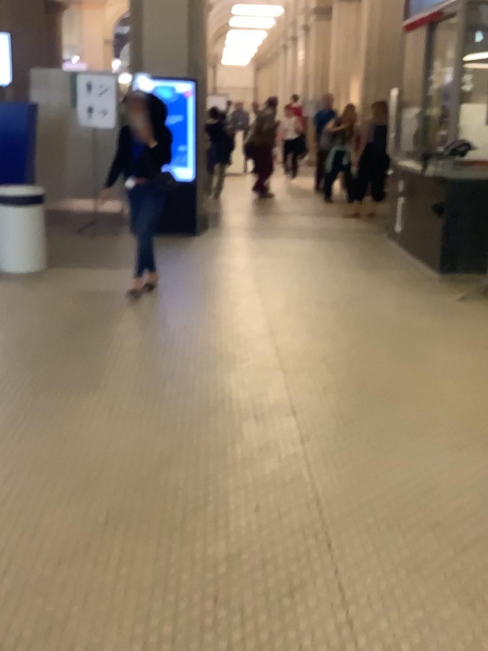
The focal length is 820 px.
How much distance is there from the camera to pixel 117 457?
3.54 meters

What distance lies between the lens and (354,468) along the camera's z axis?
347 cm

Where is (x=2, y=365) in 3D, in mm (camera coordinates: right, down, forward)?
(-1335, 220, 4647)

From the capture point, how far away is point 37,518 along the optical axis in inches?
119

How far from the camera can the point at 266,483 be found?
3312 millimetres

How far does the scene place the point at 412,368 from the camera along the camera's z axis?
473 cm

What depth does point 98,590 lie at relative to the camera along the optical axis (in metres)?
2.57

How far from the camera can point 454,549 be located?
283 cm

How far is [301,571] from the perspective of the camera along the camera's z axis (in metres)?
2.69

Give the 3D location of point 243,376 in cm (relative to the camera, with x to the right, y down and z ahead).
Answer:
(0, 28, 453)

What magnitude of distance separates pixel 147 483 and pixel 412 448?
120 centimetres

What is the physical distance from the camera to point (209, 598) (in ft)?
8.31

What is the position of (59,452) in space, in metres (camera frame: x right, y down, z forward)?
(-0.79, 0.55, 3.57)
